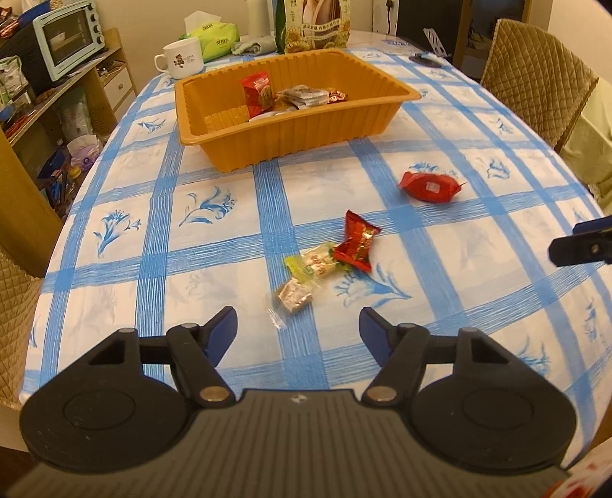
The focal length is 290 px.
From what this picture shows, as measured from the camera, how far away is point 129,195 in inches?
11.60

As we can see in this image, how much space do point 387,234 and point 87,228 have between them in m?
0.328

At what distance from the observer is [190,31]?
541mm

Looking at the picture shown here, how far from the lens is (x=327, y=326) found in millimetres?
199

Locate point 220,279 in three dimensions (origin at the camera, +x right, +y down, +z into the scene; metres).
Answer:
(-0.064, 0.030, 0.226)

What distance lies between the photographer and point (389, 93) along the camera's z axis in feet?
1.069

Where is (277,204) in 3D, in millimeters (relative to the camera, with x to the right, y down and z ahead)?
(-21, -37, 272)

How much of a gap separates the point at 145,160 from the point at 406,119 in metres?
0.375

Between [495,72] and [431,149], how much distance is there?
849mm

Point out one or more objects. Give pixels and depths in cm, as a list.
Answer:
- tabletop (191, 276): 22.9 cm
- red twist candy (355, 241): 22.1 cm
- yellow-green candy (315, 264): 21.7 cm
- red pouch (430, 185): 25.5 cm
- orange tray (214, 141): 25.3 cm

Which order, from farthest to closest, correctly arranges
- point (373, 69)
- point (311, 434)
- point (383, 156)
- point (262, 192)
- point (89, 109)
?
point (89, 109), point (373, 69), point (383, 156), point (262, 192), point (311, 434)

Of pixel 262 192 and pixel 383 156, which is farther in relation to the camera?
pixel 383 156

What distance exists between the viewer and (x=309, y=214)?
264 mm

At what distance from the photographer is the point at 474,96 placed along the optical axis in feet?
1.475

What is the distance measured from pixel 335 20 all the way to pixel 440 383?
0.742 m

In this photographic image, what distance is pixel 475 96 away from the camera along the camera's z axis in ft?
1.482

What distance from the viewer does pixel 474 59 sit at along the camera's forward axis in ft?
7.513

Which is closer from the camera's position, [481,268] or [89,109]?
[481,268]
